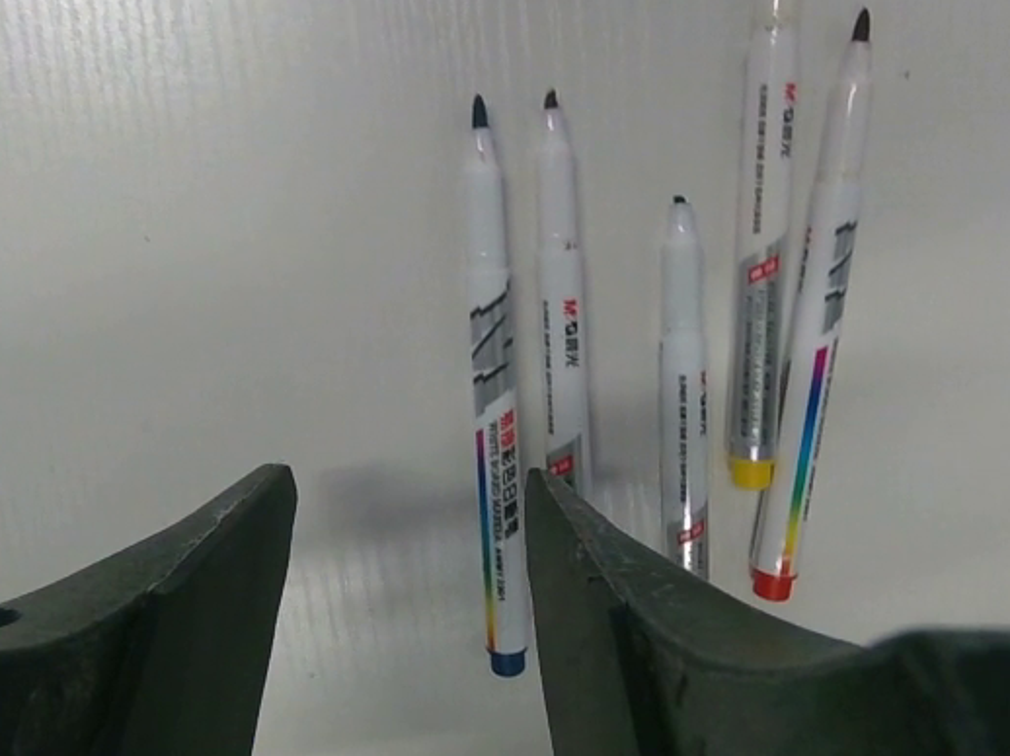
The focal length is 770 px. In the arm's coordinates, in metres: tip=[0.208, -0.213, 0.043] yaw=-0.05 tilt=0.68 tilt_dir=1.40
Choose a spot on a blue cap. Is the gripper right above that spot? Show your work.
Blue cap: at (505, 663)
Where the gripper would land: (431, 449)
Offset right in the image ≈ 0.019 m
Offset up in the image ≈ -0.054 m
Image right, in the arm's axes = (cos(yaw), sin(yaw)) = (cos(-0.05), sin(-0.05)) = (0.999, -0.050)
Image up, in the arm's axes = (-sin(yaw), cos(yaw)) = (0.050, 0.999)
Move = offset right × image right + offset up × image up = 0.019 × (0.999, -0.050) + (-0.054) × (0.050, 0.999) = (0.016, -0.055) m
New position = tip + move = (0.208, -0.213) + (0.016, -0.055) = (0.224, -0.268) m
Length of the move = √(0.016² + (-0.055)²) = 0.057 m
Lined up (within 0.02 m)? 0.057 ≥ 0.02, so no
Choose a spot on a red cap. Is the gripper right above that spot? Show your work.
Red cap: at (775, 589)
Where the gripper would land: (431, 449)
Offset right in the image ≈ 0.084 m
Offset up in the image ≈ -0.036 m
Image right, in the arm's axes = (cos(yaw), sin(yaw)) = (cos(-0.05), sin(-0.05)) = (0.999, -0.050)
Image up, in the arm's axes = (-sin(yaw), cos(yaw)) = (0.050, 0.999)
Move = offset right × image right + offset up × image up = 0.084 × (0.999, -0.050) + (-0.036) × (0.050, 0.999) = (0.082, -0.040) m
New position = tip + move = (0.208, -0.213) + (0.082, -0.040) = (0.290, -0.253) m
Length of the move = √(0.082² + (-0.040)²) = 0.091 m
Lined up (within 0.02 m)? 0.091 ≥ 0.02, so no
